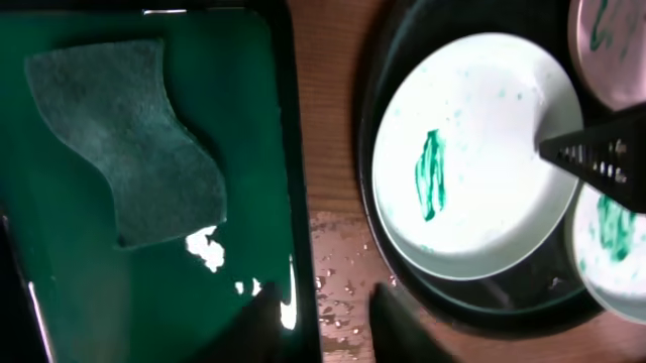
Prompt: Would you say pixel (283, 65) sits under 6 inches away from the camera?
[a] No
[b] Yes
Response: [a] No

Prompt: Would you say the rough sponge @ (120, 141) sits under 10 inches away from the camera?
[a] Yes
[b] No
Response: [a] Yes

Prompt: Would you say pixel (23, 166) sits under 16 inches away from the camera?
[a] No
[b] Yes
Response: [b] Yes

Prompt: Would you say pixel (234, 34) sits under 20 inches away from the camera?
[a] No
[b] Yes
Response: [b] Yes

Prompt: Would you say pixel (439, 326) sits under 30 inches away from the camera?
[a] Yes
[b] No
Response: [a] Yes

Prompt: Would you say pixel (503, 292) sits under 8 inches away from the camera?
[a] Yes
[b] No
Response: [b] No

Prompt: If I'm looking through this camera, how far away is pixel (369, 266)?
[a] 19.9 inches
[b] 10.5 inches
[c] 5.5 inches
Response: [b] 10.5 inches

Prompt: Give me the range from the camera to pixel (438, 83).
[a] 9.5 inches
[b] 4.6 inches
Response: [a] 9.5 inches

